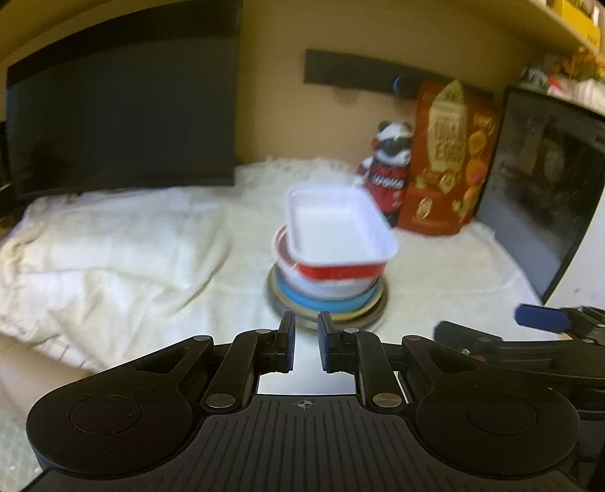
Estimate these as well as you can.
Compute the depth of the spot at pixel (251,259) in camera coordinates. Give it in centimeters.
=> Around 52.5 cm.
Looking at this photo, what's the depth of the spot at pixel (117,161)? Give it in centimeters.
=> Around 53.1 cm.
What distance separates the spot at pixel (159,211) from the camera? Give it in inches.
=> Around 21.4 in.
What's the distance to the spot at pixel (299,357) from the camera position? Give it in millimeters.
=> Around 367 mm.
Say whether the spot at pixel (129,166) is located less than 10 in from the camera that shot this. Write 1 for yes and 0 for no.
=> 0
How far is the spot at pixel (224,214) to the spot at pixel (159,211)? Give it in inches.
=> Around 5.7 in.
